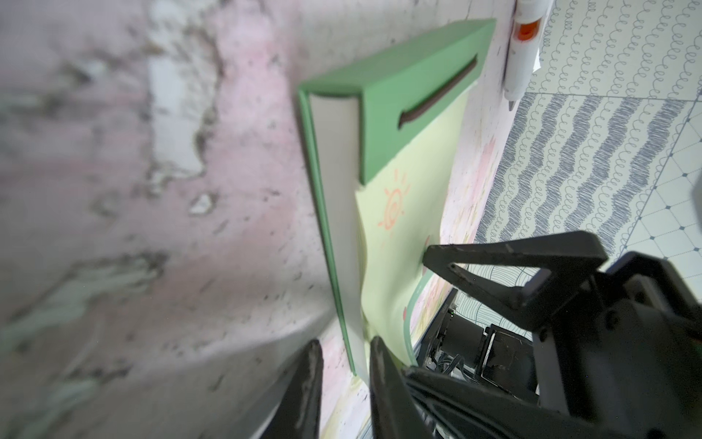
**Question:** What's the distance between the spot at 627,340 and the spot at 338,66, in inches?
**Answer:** 5.6 in

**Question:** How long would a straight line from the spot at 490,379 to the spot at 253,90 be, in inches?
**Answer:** 16.8 in

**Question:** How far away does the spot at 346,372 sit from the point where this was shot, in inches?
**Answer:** 5.3 in

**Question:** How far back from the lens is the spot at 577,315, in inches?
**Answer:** 5.2 in

